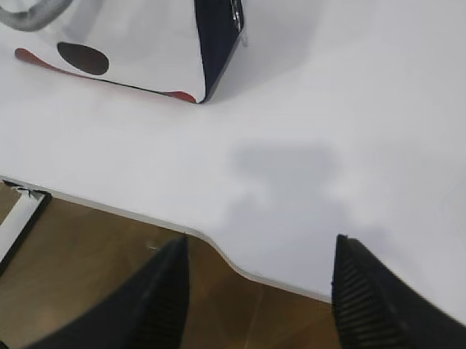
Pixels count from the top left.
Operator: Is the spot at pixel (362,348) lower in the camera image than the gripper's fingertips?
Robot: Yes.
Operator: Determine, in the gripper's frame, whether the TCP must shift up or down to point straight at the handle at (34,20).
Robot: It's up in the gripper's frame.
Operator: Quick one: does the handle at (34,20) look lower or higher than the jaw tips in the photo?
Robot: The handle at (34,20) is higher in the photo.
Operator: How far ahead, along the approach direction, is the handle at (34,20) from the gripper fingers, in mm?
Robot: Around 239 mm forward.
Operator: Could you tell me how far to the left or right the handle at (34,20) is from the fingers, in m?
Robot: About 0.169 m to the left.
